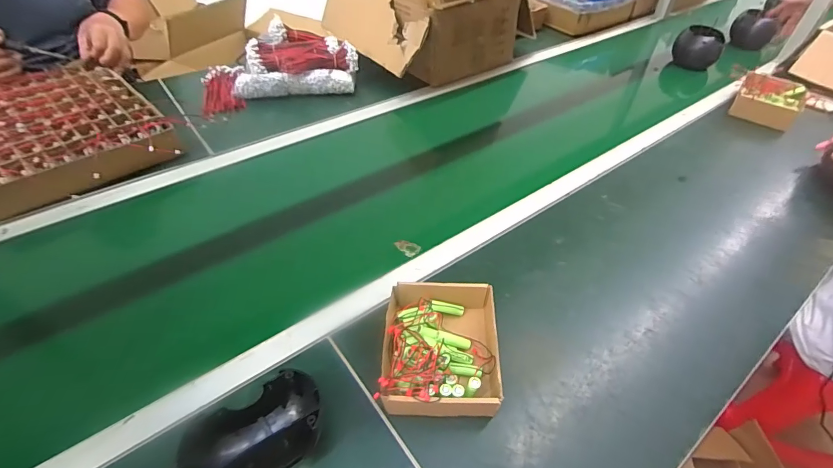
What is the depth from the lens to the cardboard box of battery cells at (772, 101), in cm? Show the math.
Edges: (738, 91), (801, 111)
Physical span across the view ≈ 16.8 cm
Apparent span = √((801 - 738)² + (111 - 91)²) = 66 px
Focal length ≈ 400 px
Distance from the camera = focal length · physical span / apparent span = 400 · 16.8 / 66 = 101.8 cm
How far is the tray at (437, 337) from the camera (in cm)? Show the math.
Edges: (438, 283), (438, 416)
Physical span across the view ≈ 17.2 cm
Apparent span = 416 - 283 = 133 px
Distance from the camera = focal length · physical span / apparent span = 400 · 17.2 / 133 = 51.7 cm
